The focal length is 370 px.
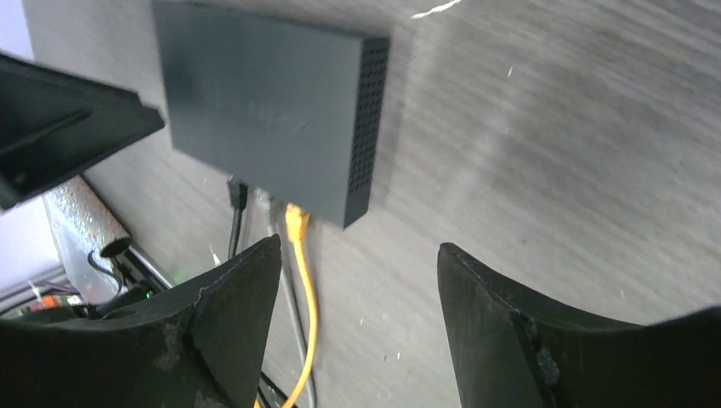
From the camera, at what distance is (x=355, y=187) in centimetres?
20.1

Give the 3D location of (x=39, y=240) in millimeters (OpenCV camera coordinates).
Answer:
(-554, 61, 623)

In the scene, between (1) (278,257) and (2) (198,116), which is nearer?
(1) (278,257)

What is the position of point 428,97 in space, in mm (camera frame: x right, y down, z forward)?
(32, -52, 176)

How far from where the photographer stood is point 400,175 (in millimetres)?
201

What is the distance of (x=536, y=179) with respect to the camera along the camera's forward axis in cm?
16.2

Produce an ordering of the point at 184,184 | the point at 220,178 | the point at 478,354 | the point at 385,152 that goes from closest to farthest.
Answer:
the point at 478,354 → the point at 385,152 → the point at 220,178 → the point at 184,184

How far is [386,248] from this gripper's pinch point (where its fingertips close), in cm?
8.0

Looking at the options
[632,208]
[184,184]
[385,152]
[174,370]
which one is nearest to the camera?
[174,370]

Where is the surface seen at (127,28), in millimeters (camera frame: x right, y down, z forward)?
(-187, -141, 290)

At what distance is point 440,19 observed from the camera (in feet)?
0.522

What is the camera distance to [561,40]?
138 mm

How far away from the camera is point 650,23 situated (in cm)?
12.3

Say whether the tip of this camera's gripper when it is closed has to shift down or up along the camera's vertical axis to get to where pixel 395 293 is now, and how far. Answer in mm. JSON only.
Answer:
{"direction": "down", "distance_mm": 40}

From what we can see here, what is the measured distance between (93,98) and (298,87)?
0.106 meters

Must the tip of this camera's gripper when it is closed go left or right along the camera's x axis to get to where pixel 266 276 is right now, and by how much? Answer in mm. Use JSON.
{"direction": "left", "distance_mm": 31}

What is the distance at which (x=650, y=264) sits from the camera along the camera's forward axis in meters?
0.150

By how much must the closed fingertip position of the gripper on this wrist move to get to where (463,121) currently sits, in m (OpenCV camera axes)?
(0.050, -0.056, 0.021)

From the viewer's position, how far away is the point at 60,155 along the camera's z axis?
186mm

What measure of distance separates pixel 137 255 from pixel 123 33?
0.276 meters

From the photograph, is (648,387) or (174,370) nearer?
(648,387)

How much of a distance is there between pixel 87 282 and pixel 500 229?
691mm

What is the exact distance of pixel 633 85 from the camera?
0.131 m

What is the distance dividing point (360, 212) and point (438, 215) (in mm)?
46

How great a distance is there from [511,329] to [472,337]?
1.13 inches

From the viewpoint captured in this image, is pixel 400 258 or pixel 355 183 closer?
pixel 355 183
